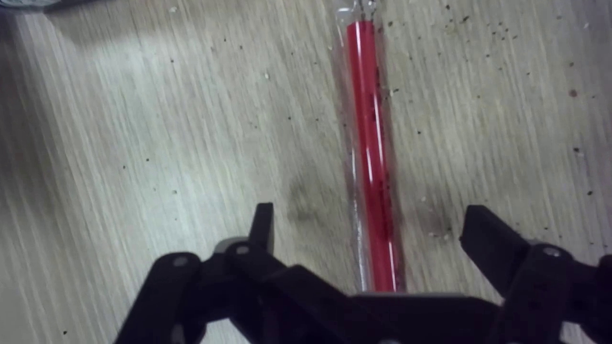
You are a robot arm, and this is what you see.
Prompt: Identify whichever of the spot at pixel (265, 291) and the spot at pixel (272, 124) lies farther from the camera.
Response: The spot at pixel (272, 124).

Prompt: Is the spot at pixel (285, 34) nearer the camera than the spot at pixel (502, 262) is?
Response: No.

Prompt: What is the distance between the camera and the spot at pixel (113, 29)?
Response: Approx. 0.172 meters.

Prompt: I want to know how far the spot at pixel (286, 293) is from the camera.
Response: Approx. 0.087 meters.

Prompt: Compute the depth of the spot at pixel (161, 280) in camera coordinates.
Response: Approx. 0.098 meters.

